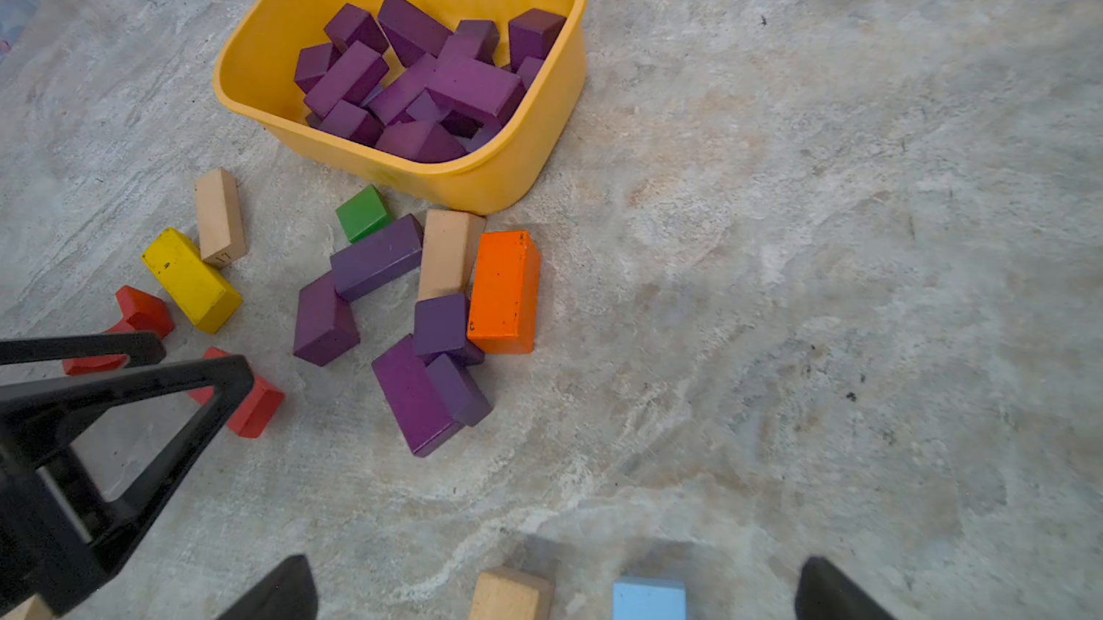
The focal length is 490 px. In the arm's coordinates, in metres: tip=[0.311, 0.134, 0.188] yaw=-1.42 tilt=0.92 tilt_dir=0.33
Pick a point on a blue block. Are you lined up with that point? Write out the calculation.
Blue block: at (649, 602)
Where the gripper would land, going straight down: (644, 561)
Error right in the picture ≈ 0.004 m
Error up in the picture ≈ -0.015 m
Picture right, in the arm's axes = (cos(yaw), sin(yaw)) = (cos(-1.42), sin(-1.42)) = (0.150, -0.989)
Picture up, in the arm's axes = (-sin(yaw), cos(yaw)) = (0.989, 0.150)
Move = error right × picture right + error up × picture up = 0.004 × (0.150, -0.989) + (-0.015) × (0.989, 0.150) = (-0.014, -0.006) m
Target = tip + move = (0.311, 0.134) + (-0.014, -0.006) = (0.297, 0.128) m
Length of the move = √((-0.014)² + (-0.006)²) = 0.015 m
Lined up (within 0.02 m)? 0.015 < 0.02, so yes
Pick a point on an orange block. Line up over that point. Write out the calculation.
Orange block: at (507, 256)
Where the gripper would land, going straight down: (644, 561)
Error right in the picture ≈ -0.068 m
Error up in the picture ≈ 0.150 m
Picture right, in the arm's axes = (cos(yaw), sin(yaw)) = (cos(-1.42), sin(-1.42)) = (0.150, -0.989)
Picture up, in the arm's axes = (-sin(yaw), cos(yaw)) = (0.989, 0.150)
Move = error right × picture right + error up × picture up = -0.068 × (0.150, -0.989) + 0.150 × (0.989, 0.150) = (0.138, 0.090) m
Target = tip + move = (0.311, 0.134) + (0.138, 0.090) = (0.449, 0.224) m
Length of the move = √(0.138² + 0.090²) = 0.165 m
Lined up before moving (within 0.02 m)? 0.165 ≥ 0.02, so no
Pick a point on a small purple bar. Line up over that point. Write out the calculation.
Small purple bar: at (328, 332)
Where the gripper would land, going straight down: (644, 561)
Error right in the picture ≈ -0.188 m
Error up in the picture ≈ 0.119 m
Picture right, in the arm's axes = (cos(yaw), sin(yaw)) = (cos(-1.42), sin(-1.42)) = (0.150, -0.989)
Picture up, in the arm's axes = (-sin(yaw), cos(yaw)) = (0.989, 0.150)
Move = error right × picture right + error up × picture up = -0.188 × (0.150, -0.989) + 0.119 × (0.989, 0.150) = (0.089, 0.204) m
Target = tip + move = (0.311, 0.134) + (0.089, 0.204) = (0.400, 0.338) m
Length of the move = √(0.089² + 0.204²) = 0.223 m
Lined up before moving (within 0.02 m)? 0.223 ≥ 0.02, so no
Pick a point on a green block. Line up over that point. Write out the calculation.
Green block: at (361, 214)
Where the gripper would land, going straight down: (644, 561)
Error right in the picture ≈ -0.185 m
Error up in the picture ≈ 0.203 m
Picture right, in the arm's axes = (cos(yaw), sin(yaw)) = (cos(-1.42), sin(-1.42)) = (0.150, -0.989)
Picture up, in the arm's axes = (-sin(yaw), cos(yaw)) = (0.989, 0.150)
Move = error right × picture right + error up × picture up = -0.185 × (0.150, -0.989) + 0.203 × (0.989, 0.150) = (0.173, 0.213) m
Target = tip + move = (0.311, 0.134) + (0.173, 0.213) = (0.484, 0.347) m
Length of the move = √(0.173² + 0.213²) = 0.274 m
Lined up before moving (within 0.02 m)? 0.274 ≥ 0.02, so no
